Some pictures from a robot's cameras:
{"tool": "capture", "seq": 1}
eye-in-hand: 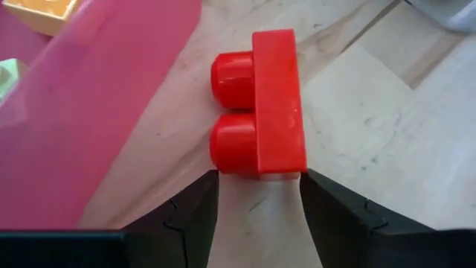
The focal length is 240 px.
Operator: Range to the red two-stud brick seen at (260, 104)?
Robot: 9.4 centimeters.
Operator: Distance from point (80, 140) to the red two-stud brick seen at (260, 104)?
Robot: 7.2 centimeters.
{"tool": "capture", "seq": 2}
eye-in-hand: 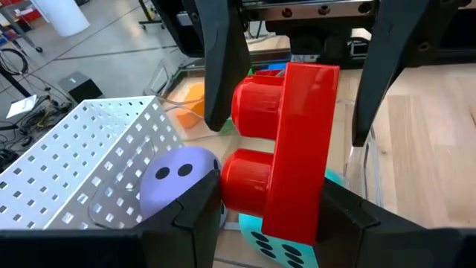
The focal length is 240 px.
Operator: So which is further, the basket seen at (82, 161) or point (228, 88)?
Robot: The basket seen at (82, 161).
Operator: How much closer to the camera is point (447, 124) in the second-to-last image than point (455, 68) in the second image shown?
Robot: 25.1 centimeters.
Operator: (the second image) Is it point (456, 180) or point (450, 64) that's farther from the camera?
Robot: Point (450, 64).
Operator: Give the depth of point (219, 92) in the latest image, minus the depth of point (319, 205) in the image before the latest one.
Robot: 2.3 centimeters.
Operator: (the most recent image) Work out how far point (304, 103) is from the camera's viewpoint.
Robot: 8.2 centimeters.
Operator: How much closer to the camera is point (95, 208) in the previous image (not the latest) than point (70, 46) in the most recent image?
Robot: 435.0 centimeters.
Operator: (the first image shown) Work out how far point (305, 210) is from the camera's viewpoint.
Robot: 9.9 centimeters.
